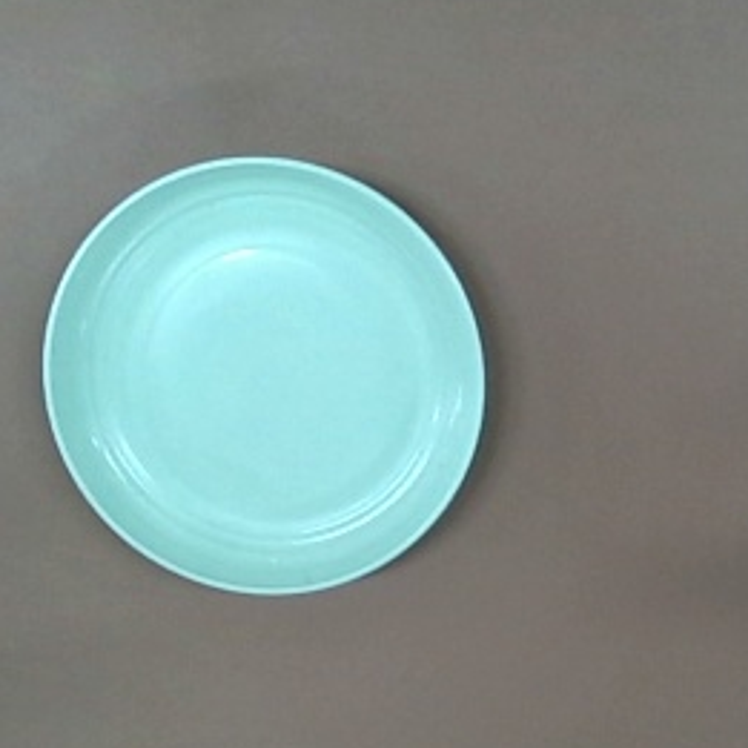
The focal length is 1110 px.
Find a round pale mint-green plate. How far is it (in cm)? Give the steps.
Pixel: (265, 359)
Endpoints: (44, 375), (482, 375)
Apparent size = 482 - 44 = 438 px
True size: about 19.7 cm
Distance from the camera = focal length * true size / apparent size = 1110 * 19.7 / 438 = 49.9 cm
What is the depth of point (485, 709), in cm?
56.2
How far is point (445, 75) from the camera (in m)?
0.490
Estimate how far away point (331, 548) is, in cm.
52.9
